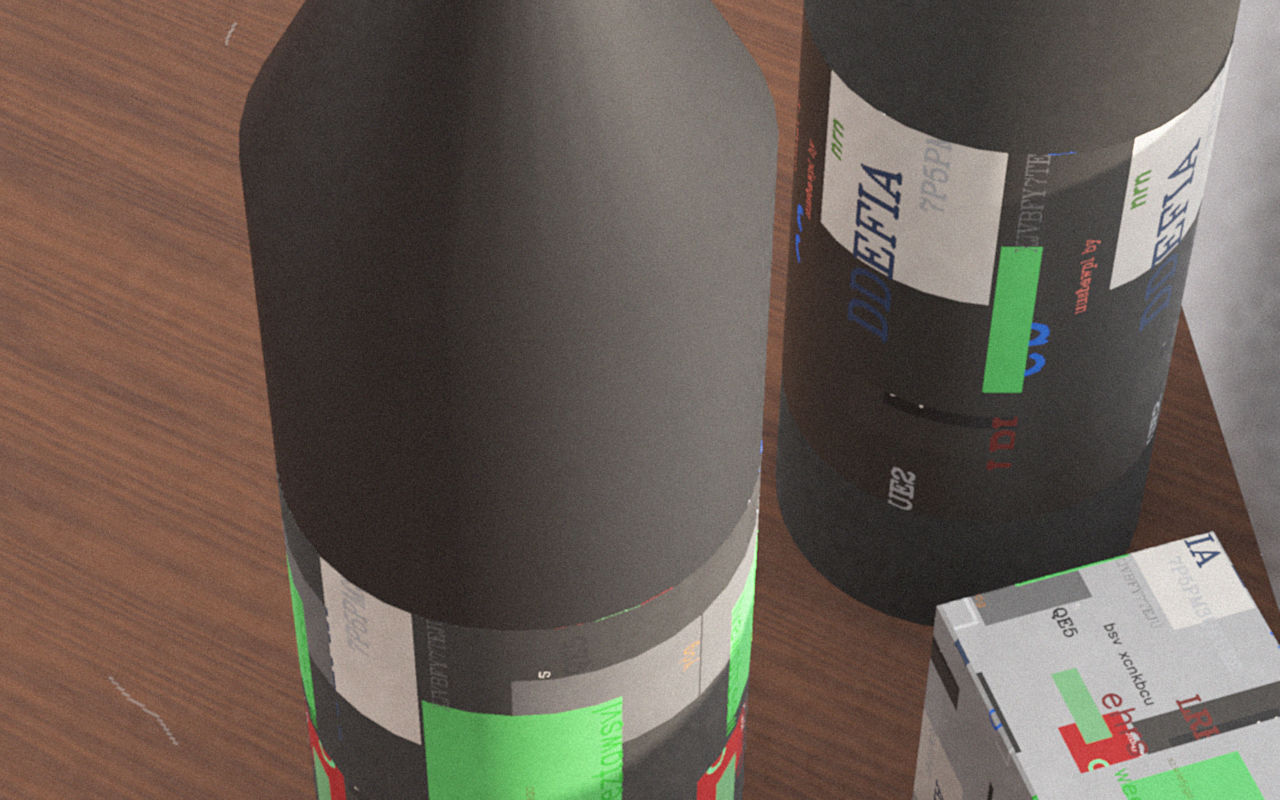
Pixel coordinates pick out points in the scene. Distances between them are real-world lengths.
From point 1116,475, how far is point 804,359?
0.076 meters

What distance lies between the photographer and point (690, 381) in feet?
1.724

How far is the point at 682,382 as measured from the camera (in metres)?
0.524

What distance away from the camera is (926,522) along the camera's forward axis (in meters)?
0.724

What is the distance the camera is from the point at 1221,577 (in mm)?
670

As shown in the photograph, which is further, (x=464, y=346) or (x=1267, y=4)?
(x=1267, y=4)

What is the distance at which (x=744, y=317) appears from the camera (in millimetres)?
531

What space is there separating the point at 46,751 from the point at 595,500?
0.239 metres

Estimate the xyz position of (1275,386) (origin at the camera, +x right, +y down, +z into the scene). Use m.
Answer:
(0.146, -0.003, 0.742)

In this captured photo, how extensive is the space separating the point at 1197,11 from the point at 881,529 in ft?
0.530

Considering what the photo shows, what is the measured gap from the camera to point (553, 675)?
22.34 inches

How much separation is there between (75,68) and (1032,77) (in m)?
0.343

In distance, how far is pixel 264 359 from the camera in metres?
0.556

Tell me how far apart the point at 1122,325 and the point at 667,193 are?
0.208 metres

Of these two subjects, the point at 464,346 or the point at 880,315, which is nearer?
the point at 464,346

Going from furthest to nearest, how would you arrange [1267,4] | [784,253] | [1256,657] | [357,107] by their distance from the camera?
[784,253] > [1267,4] > [1256,657] > [357,107]

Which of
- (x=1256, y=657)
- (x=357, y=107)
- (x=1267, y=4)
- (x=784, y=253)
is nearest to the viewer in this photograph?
(x=357, y=107)

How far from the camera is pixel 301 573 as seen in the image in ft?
1.913

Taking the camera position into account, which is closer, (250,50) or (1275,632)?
(1275,632)

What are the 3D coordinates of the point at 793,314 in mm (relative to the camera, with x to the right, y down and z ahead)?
(34, -19, 720)

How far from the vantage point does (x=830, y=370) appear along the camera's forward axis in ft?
2.327

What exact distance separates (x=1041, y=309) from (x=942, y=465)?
0.054m

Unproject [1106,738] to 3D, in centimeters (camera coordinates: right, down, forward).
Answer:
(9.3, 6.7, 64.3)
